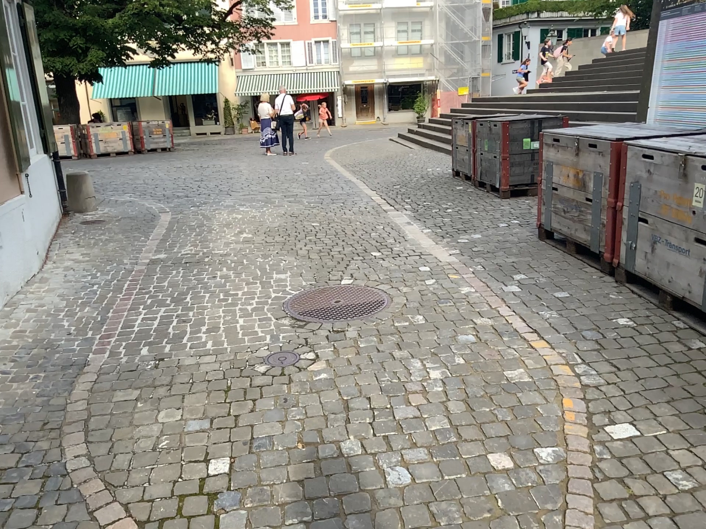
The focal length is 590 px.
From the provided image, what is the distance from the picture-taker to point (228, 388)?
2854 millimetres

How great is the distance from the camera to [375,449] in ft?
7.68

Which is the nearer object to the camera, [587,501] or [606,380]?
[587,501]

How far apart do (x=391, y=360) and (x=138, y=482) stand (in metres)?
1.37

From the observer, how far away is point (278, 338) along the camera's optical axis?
338 cm

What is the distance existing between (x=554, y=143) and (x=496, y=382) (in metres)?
2.66

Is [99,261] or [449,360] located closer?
[449,360]

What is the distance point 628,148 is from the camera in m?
3.78

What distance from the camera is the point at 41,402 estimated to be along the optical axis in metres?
2.77

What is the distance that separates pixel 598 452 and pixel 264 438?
1.32 metres

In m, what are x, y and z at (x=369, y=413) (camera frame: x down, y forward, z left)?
(0.66, 2.60, -0.10)

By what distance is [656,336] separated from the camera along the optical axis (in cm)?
318

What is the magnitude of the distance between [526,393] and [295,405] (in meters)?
1.06

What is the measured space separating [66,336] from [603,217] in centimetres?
364

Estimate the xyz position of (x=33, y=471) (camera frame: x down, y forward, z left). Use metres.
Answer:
(0.79, 2.26, 1.21)

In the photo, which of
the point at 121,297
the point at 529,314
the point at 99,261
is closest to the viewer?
the point at 529,314

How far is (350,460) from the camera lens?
7.49 feet

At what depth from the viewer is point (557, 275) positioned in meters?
4.21

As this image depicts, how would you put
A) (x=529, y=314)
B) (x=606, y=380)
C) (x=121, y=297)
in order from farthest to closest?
(x=121, y=297) → (x=529, y=314) → (x=606, y=380)

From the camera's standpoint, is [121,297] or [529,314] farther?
[121,297]

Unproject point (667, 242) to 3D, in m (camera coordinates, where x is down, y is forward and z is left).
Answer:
(-0.13, 3.42, -1.87)

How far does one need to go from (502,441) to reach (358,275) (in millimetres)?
2213

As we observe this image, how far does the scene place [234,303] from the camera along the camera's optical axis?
156 inches
